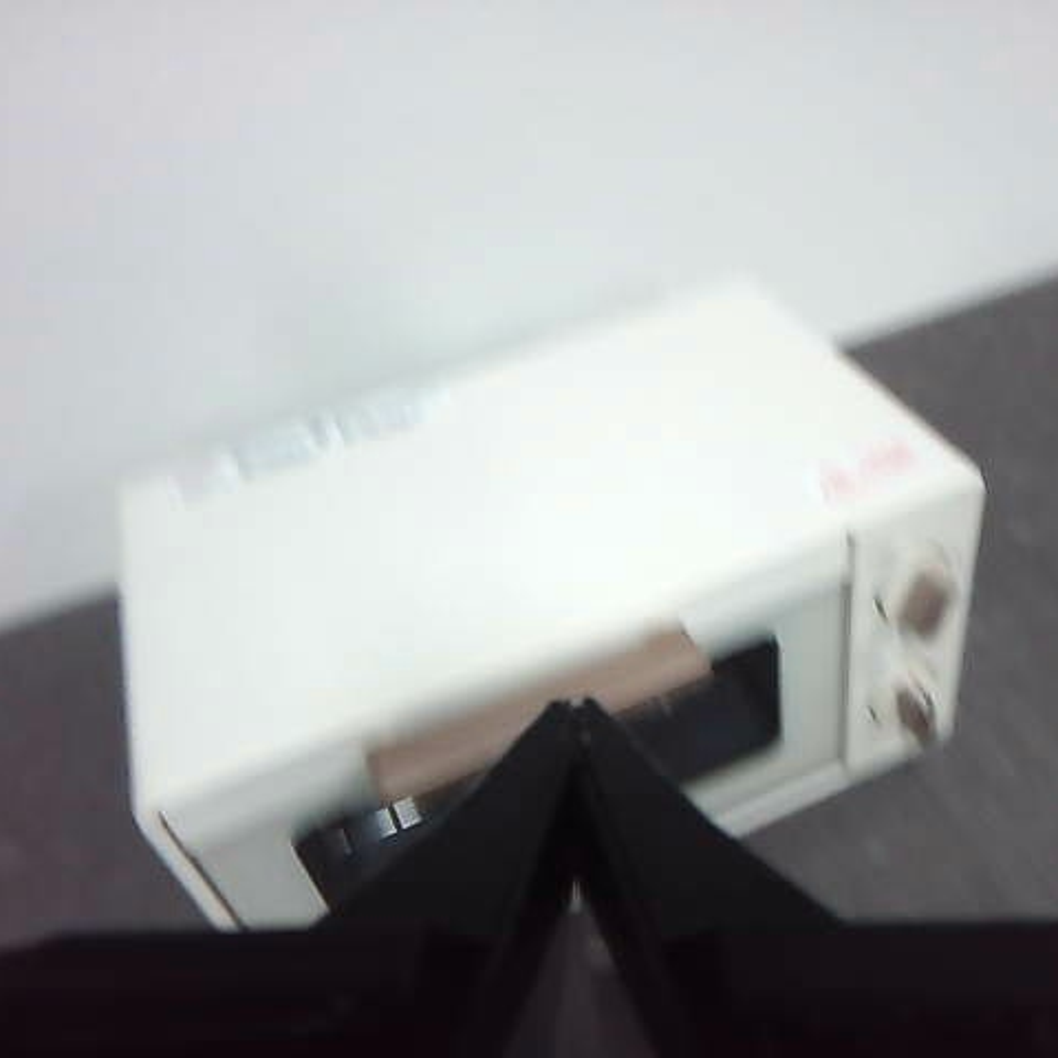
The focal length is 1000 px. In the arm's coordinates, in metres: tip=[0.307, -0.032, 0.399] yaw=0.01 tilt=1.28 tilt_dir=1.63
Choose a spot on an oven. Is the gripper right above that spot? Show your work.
Oven: pixel (536, 598)
Where the gripper would land: below the picture
Error right in the picture: about -0.042 m
Error up in the picture: about 0.224 m
Picture right, in the arm's axes = (cos(yaw), sin(yaw)) = (cos(0.01), sin(0.01)) = (1.000, 0.010)
Picture up, in the arm's axes = (-sin(yaw), cos(yaw)) = (-0.010, 1.000)
Move = error right * picture right + error up * picture up = -0.042 * (1.000, 0.010) + 0.224 * (-0.010, 1.000) = (-0.044, 0.224) m
New position = tip + move = (0.307, -0.032) + (-0.044, 0.224) = (0.263, 0.192) m
Length of the move = sqrt((-0.044)^2 + 0.224^2) = 0.228 m
Lined up (within 0.02 m)? 0.228 >= 0.02, so no
